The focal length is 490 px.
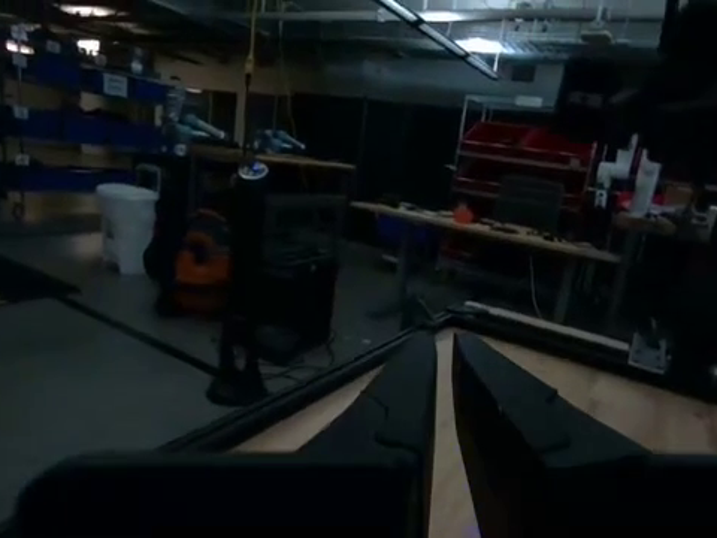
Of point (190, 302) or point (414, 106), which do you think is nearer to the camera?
point (190, 302)

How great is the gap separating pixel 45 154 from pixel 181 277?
265.8cm

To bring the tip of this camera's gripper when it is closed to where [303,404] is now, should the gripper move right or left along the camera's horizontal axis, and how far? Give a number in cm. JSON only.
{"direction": "left", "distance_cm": 7.6}

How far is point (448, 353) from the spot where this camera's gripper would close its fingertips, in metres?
0.608

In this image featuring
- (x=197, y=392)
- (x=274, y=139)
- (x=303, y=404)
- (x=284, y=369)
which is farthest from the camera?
(x=274, y=139)

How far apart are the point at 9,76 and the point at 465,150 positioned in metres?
4.004

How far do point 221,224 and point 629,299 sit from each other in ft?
7.887

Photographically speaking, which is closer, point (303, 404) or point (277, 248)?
point (303, 404)

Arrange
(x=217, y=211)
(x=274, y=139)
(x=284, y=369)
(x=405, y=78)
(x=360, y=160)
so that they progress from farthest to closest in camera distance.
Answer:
(x=405, y=78) → (x=360, y=160) → (x=274, y=139) → (x=217, y=211) → (x=284, y=369)

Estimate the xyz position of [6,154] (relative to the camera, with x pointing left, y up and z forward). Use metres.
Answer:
(3.053, 0.995, 4.509)

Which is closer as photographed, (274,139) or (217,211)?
(217,211)

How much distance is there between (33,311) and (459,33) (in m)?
4.626

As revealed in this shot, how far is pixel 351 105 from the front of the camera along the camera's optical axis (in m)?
4.886

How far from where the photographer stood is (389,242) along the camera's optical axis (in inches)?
183.50

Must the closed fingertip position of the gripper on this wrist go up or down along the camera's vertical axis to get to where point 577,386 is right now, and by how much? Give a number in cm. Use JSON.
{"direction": "down", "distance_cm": 13.8}

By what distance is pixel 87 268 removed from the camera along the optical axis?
3836mm

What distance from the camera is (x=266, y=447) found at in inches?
17.07

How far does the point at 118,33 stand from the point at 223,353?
4371 millimetres

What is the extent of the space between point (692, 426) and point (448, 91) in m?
4.879

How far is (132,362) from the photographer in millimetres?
2434

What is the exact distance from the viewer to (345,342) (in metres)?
2.837

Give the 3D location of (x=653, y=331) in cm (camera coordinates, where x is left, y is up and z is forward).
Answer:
(-51.4, -10.8, 79.3)

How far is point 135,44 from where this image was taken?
5225mm

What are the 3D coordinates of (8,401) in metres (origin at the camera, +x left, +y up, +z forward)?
(1.357, -0.516, 2.002)

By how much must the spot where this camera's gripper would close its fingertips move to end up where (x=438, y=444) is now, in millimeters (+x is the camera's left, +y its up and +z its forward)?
(-57, -150, 354)

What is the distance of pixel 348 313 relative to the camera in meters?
3.355

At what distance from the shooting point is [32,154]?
462.9cm
